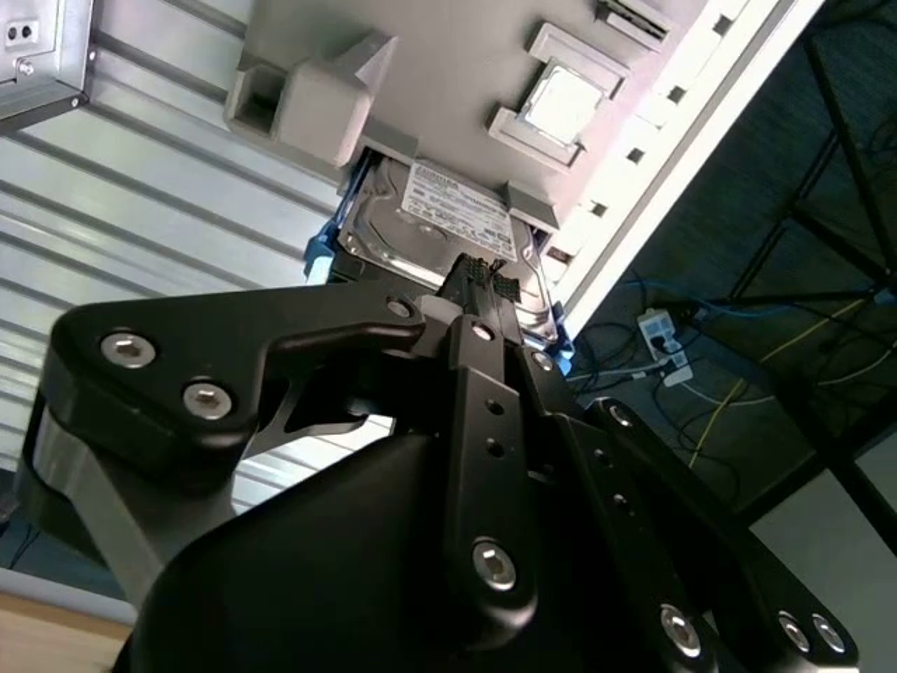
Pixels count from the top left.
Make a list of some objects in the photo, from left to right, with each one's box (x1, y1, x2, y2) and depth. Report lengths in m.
- metal bracket box: [0, 0, 94, 135]; 0.296 m
- blue cable: [304, 149, 374, 285]; 0.204 m
- white power strip: [638, 308, 694, 387]; 1.312 m

